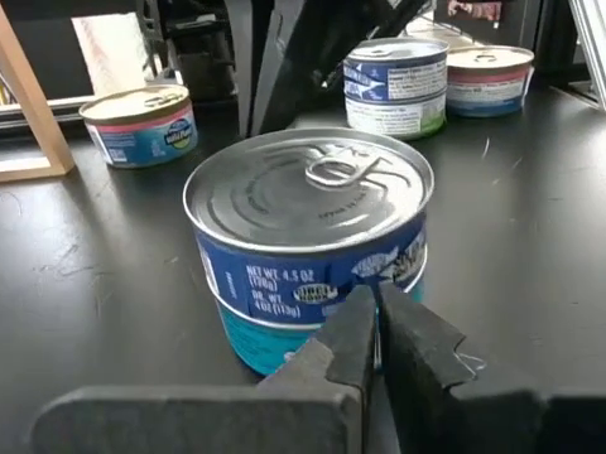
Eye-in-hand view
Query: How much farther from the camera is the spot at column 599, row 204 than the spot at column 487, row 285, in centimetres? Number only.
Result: 4.0
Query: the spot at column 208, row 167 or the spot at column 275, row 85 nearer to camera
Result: spot at column 208, row 167
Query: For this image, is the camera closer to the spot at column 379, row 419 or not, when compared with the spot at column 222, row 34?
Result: Yes
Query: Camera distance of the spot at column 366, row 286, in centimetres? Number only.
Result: 10.2
